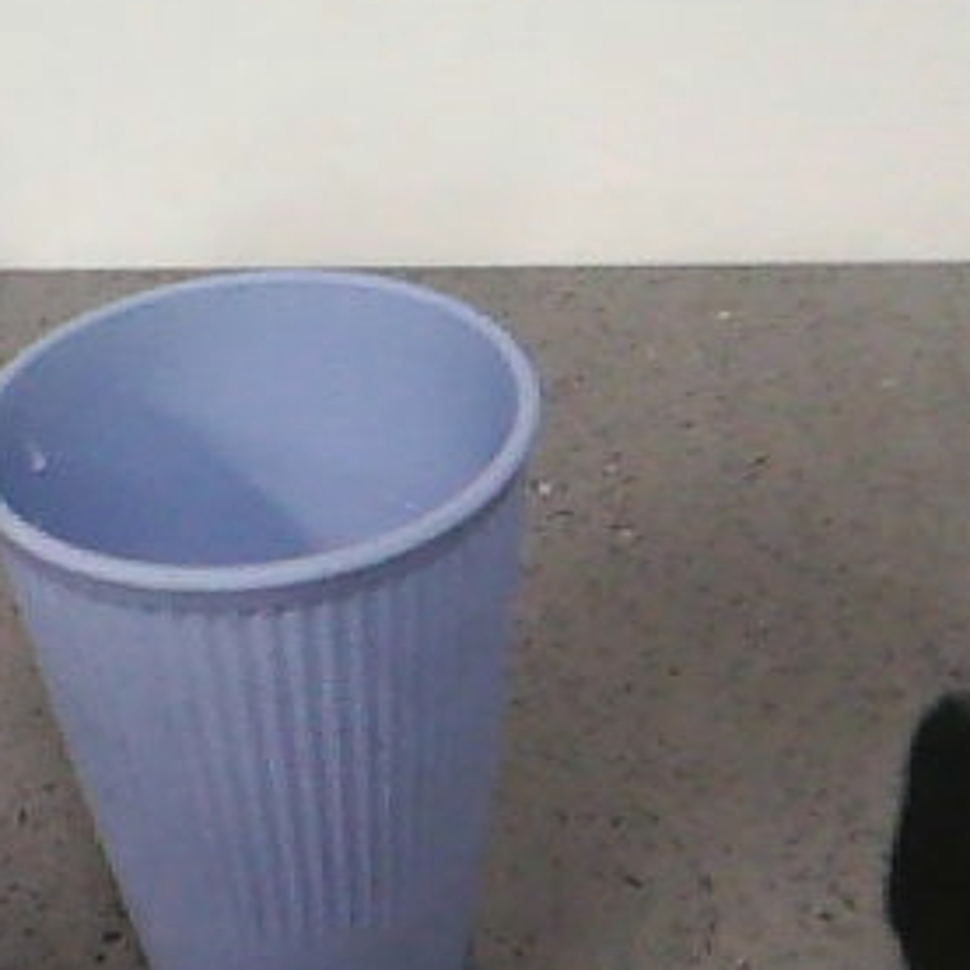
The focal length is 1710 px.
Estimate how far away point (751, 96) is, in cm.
48.6
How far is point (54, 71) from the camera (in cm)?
51.1
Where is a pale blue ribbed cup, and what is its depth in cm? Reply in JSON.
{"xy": [246, 481], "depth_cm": 29.2}
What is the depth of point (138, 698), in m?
0.23
